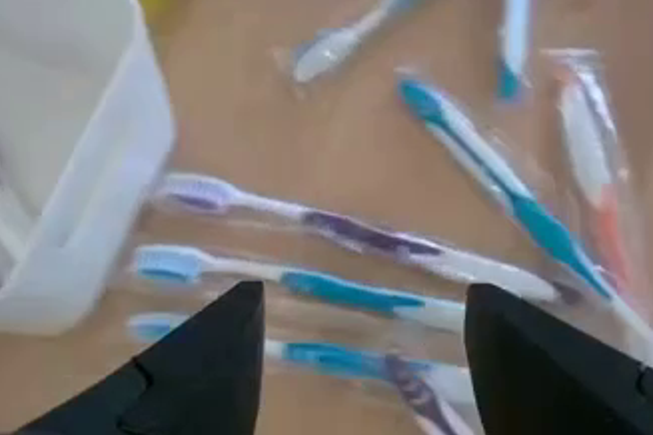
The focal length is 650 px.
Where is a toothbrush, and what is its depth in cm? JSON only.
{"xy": [202, 194], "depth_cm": 28.9}
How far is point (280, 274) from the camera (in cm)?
27.9
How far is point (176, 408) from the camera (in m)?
0.064
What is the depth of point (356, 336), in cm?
26.8
